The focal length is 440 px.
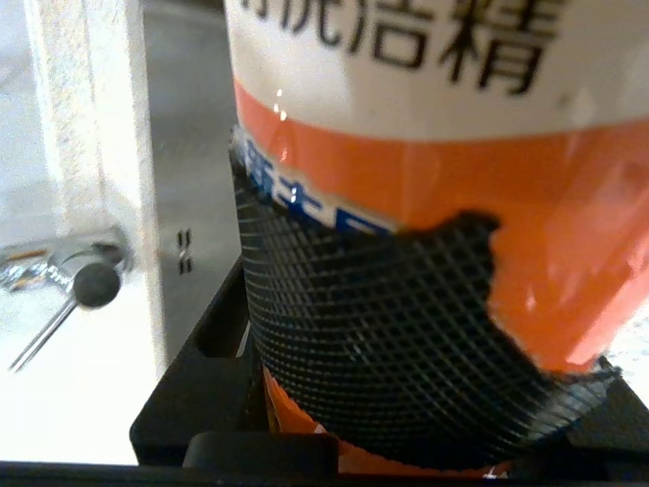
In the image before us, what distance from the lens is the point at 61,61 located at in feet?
1.436

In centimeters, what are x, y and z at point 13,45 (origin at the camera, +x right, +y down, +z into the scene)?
(-28.8, -18.3, 41.5)

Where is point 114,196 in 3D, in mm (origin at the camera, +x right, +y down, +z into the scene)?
(-217, -49, 462)

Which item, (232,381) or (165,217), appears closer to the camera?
(232,381)

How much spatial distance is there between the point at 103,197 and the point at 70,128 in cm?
7.6

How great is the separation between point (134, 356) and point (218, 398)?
1.571 ft

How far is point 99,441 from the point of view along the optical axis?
1.878 ft

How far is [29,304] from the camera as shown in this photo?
0.481 m

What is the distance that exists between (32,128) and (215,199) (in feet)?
0.613

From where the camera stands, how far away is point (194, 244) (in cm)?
48.9

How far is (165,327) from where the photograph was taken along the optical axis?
489 mm

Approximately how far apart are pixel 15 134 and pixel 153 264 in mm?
178

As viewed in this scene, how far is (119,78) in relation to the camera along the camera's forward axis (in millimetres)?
419

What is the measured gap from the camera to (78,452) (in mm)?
557

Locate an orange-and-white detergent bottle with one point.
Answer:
(485, 122)

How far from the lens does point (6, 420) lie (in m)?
0.488

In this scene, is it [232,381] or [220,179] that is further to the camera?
[220,179]

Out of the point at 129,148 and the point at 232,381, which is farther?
the point at 129,148
